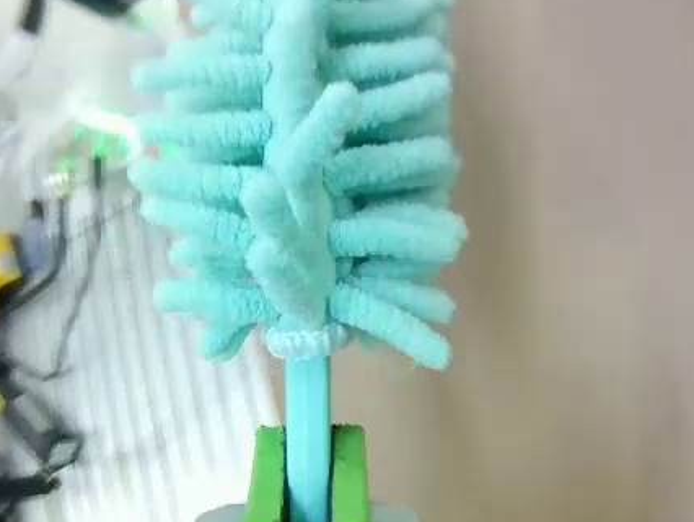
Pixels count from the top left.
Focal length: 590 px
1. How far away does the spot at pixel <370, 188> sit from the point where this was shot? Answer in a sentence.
The range from the camera to the spot at pixel <370, 188> is 11.1 centimeters.
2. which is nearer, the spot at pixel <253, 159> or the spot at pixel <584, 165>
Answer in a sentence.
Of the spot at pixel <253, 159> and the spot at pixel <584, 165>, the shallower in depth is the spot at pixel <253, 159>.
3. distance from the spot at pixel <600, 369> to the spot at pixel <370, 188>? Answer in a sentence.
The distance of the spot at pixel <600, 369> from the spot at pixel <370, 188> is about 20.5 centimeters.
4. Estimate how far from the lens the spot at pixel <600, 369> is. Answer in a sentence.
In this image, the depth of the spot at pixel <600, 369> is roughly 26.5 centimeters.
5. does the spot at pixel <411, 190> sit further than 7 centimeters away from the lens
Yep.
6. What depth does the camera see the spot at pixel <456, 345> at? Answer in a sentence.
In camera coordinates, the spot at pixel <456, 345> has a depth of 29.8 centimeters.
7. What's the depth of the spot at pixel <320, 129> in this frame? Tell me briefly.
The spot at pixel <320, 129> sits 9.9 centimeters from the camera.
